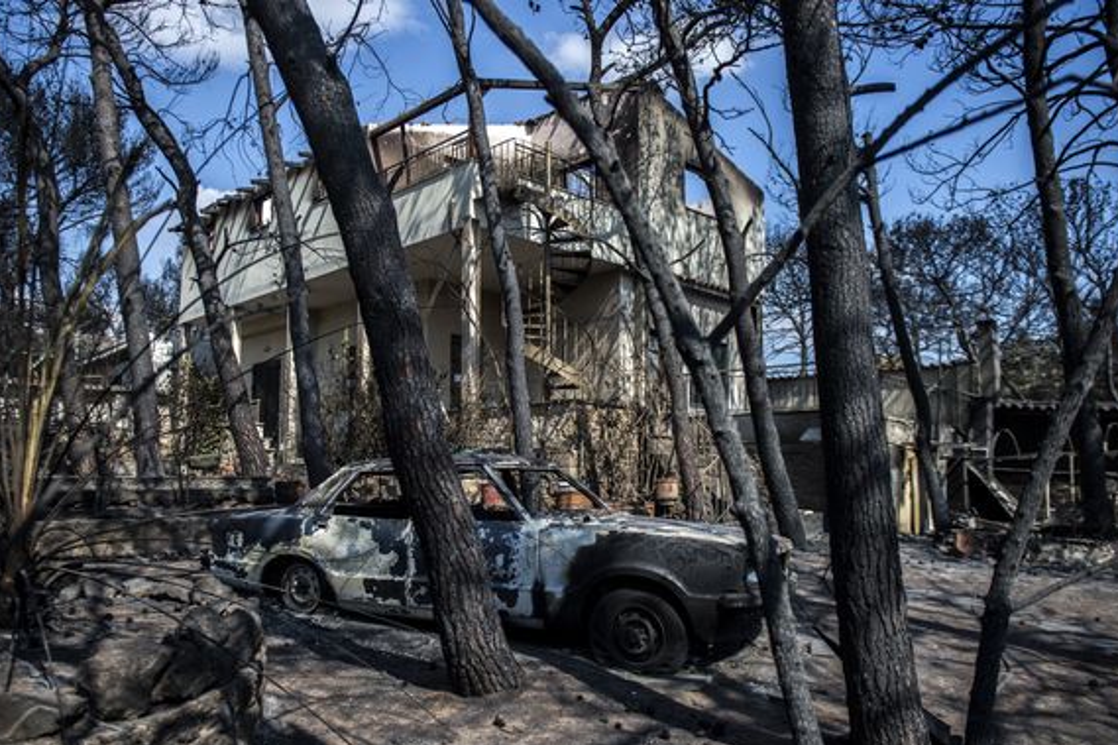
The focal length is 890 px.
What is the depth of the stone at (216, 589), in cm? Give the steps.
Endpoints: (190, 592), (235, 591)
Physical size: about 27.2 cm
Apparent size = sqrt((235 - 190)^2 + (592 - 591)^2) = 45 px
Distance from the camera = focal length * physical size / apparent size = 890 * 27.2 / 45 = 538.0 cm
